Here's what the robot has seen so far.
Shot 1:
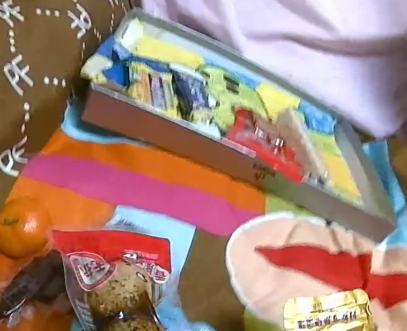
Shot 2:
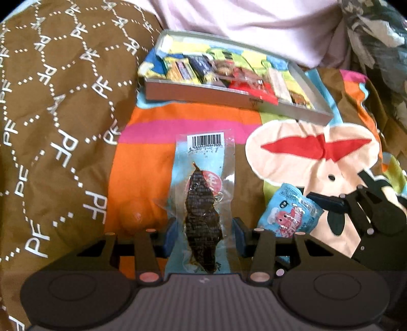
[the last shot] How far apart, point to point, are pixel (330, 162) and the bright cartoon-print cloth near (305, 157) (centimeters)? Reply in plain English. 6.1cm
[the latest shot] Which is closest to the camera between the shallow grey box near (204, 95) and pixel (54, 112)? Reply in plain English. Pixel (54, 112) sits closer.
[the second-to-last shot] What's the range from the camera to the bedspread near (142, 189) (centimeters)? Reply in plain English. Somewhere near 30.7cm.
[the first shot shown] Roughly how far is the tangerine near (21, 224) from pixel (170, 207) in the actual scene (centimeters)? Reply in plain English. 12.3cm
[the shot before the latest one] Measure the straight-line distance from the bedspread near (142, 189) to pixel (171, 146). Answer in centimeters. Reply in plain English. Close to 5.7cm.
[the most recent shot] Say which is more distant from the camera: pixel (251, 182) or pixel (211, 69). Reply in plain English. Pixel (211, 69) is the more distant one.
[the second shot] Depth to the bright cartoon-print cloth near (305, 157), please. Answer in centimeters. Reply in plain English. Maybe 26.9cm.
